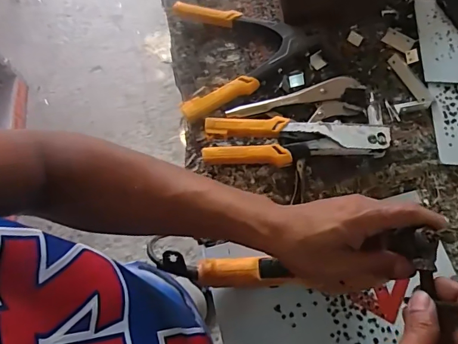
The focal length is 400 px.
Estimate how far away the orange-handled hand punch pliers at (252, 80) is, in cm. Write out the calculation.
Edges: (183, 115), (318, 39)
Real span across the view ≈ 24.0 cm
Span in the image = √((318 − 183)² + (115 − 39)²) = 155 px
Distance from the camera = focal length × real span / span in the image = 400 × 24.0 / 155 = 61.9 cm
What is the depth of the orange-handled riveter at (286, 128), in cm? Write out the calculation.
Edges: (201, 156), (389, 128)
Real span across the view ≈ 25.6 cm
Span in the image = √((389 − 201)² + (156 − 128)²) = 190 px
Distance from the camera = focal length × real span / span in the image = 400 × 25.6 / 190 = 53.9 cm
